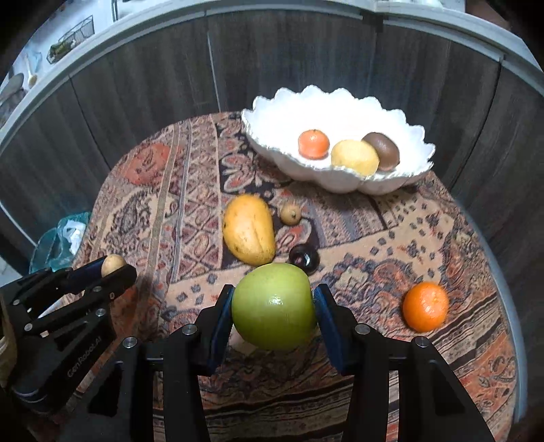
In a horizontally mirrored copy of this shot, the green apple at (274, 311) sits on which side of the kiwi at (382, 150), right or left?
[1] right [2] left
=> [1] right
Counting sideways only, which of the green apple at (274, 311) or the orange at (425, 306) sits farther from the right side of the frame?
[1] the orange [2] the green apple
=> [2] the green apple
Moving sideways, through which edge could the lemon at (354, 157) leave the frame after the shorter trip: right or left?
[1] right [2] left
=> [1] right
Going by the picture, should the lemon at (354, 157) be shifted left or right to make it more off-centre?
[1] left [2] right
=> [2] right
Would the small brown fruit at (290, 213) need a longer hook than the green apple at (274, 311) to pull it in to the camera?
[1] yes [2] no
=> [1] yes
